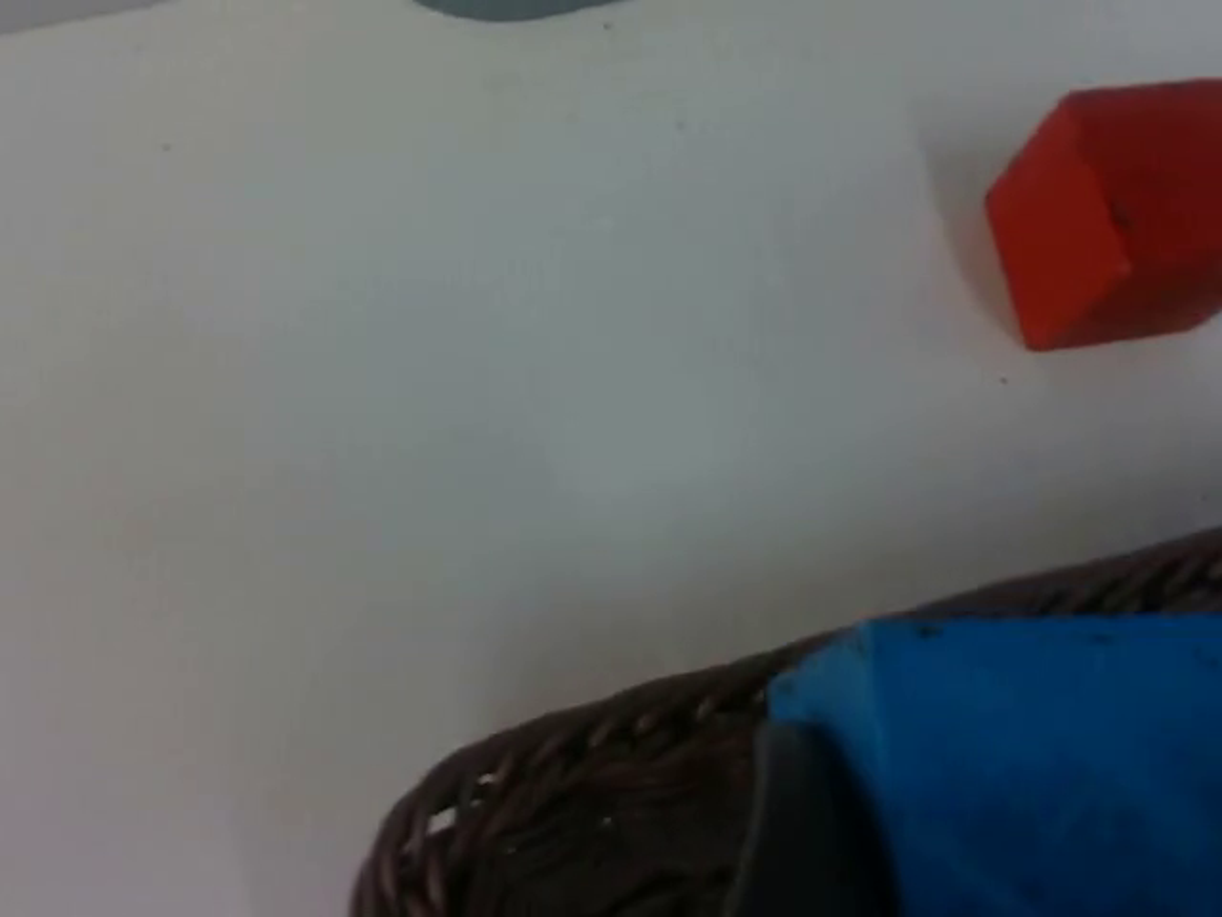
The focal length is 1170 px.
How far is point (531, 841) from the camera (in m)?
0.089
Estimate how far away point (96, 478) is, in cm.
27.9
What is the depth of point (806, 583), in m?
0.289
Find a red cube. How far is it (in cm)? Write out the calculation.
Position in the image: (1104, 211)
Endpoints: (1099, 91), (1121, 338)
Size in the image = sqrt((1121 - 1099)^2 + (338 - 91)^2) = 248 px
Physical size ≈ 6.4 cm
Depth = focal length * physical size / size in the image = 1170 * 6.4 / 248 = 30.2 cm
